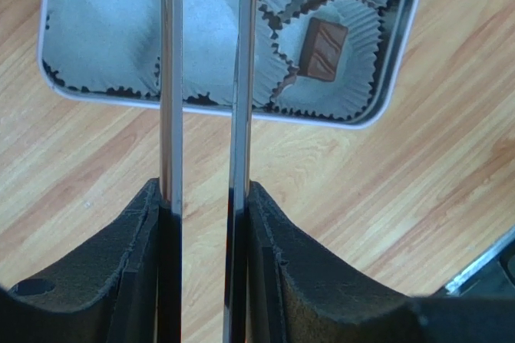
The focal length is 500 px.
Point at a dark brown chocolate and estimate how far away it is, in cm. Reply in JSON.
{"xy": [325, 32], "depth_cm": 28.3}
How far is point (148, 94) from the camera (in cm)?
25.8
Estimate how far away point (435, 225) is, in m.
0.379
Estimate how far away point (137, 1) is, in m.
0.252
